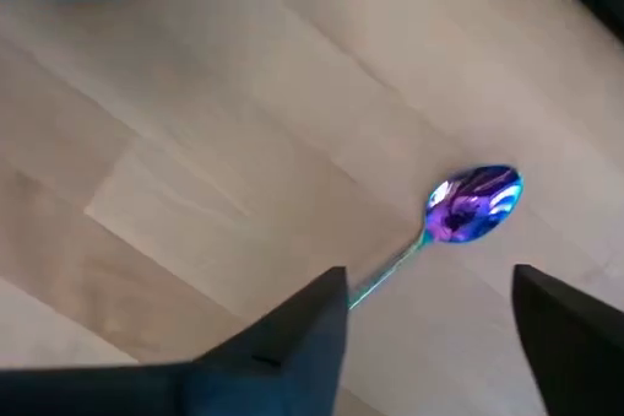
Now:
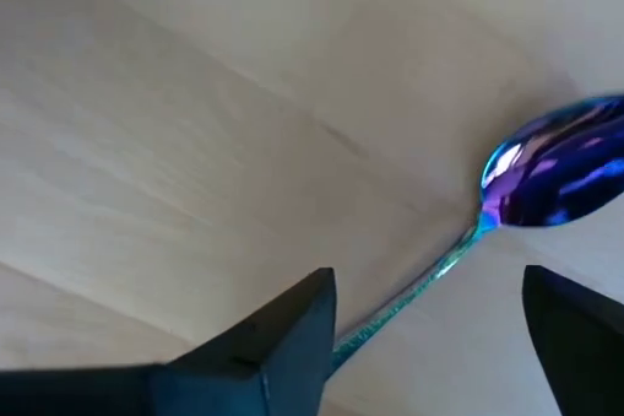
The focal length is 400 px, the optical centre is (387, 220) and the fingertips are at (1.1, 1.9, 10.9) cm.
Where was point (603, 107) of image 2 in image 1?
[489, 171]
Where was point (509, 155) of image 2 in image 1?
[441, 194]
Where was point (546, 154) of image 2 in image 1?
[459, 196]
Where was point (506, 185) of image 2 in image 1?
[438, 214]
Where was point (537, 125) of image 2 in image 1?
[456, 174]
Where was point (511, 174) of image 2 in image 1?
[441, 206]
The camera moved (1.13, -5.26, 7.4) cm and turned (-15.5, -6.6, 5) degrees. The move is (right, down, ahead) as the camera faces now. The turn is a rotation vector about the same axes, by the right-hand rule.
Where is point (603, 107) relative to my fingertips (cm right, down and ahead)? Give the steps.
Match in image 1: (489, 171)
Lens distortion: small
Without the rotation = (489, 171) rotated by (15.5, 6.6, -5) degrees = (540, 38)
Shift in y = 38 - 107 = -69 px
Pixels from centre = 38 - 220 = -182 px
Depth = (focal length * move down - pixels from centre * move ahead) / shift = (400 * (-5.26) - (-182) * 7.4) / (-69) = (-2104 - (-1346.8)) / (-69) = -757.2 / (-69) = 11.0 cm
Right of the camera = (x - centre x) * depth / focal length = (603 - 387) * 11.0 / 400 = 5.9 cm
Down from the camera = (y - centre y) * depth / focal length = (107 - 220) * 11.0 / 400 = -3.1 cm
From the fingertips = (right, down, depth) - fingertips = (5.9, -3.1, 11.0) - (1.1, 1.9, 10.9) = (4.8, -5.0, 0.1) cm
Between the fingers? no
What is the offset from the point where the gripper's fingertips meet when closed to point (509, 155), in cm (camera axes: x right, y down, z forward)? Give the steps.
Match in image 1: (441, 194)
Lens distortion: small
Without the rotation = (441, 194) rotated by (15.5, 6.6, -5) degrees = (486, 71)
Shift in y = 71 - 155 = -84 px
Pixels from centre = 71 - 220 = -149 px
Depth = (focal length * move down - pixels from centre * move ahead) / shift = (400 * (-5.26) - (-149) * 7.4) / (-84) = (-2104 - (-1102.6)) / (-84) = -1001.4 / (-84) = 11.9 cm
Right of the camera = (x - centre x) * depth / focal length = (509 - 387) * 11.9 / 400 = 3.6 cm
Down from the camera = (y - centre y) * depth / focal length = (155 - 220) * 11.9 / 400 = -1.9 cm
From the fingertips = (right, down, depth) - fingertips = (3.6, -1.9, 11.9) - (1.1, 1.9, 10.9) = (2.5, -3.8, 1.0) cm
Between the fingers? no
